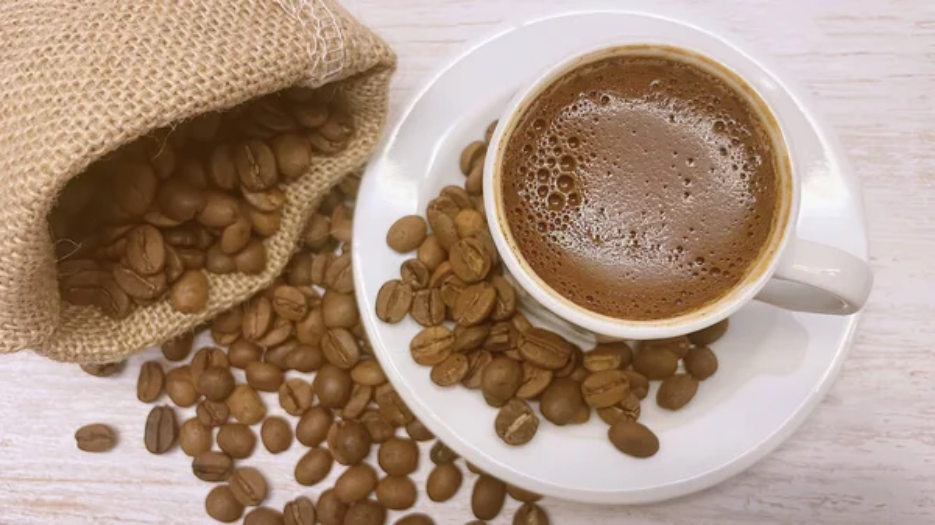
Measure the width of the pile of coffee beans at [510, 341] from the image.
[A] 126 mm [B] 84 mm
B
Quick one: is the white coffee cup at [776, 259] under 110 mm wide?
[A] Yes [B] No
A
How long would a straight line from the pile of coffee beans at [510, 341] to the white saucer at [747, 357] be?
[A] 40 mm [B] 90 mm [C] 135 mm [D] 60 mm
D
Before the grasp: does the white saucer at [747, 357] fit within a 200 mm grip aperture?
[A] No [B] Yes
B
